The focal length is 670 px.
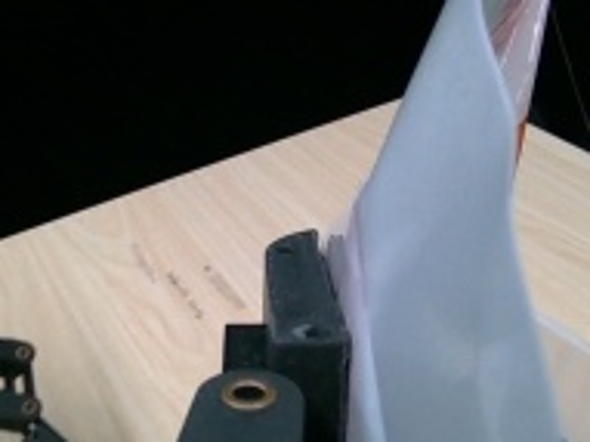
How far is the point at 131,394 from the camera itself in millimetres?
363

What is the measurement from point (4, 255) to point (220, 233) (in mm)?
154

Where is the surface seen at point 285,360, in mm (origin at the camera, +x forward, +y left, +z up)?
(80, 1, -17)

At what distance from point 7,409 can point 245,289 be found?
0.200 m

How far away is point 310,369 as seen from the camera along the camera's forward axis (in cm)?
8.0

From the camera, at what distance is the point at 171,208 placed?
0.502 metres

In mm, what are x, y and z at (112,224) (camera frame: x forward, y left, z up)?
(488, 135, -2)

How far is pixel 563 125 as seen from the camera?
4.660ft

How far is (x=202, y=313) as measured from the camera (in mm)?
410

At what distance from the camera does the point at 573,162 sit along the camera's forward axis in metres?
0.529

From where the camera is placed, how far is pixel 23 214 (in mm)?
724

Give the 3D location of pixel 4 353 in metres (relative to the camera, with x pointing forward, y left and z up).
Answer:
(0.254, 0.113, -0.052)

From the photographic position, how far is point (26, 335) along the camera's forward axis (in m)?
0.401

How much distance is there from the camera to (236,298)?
16.57 inches

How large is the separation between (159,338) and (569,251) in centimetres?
26.8
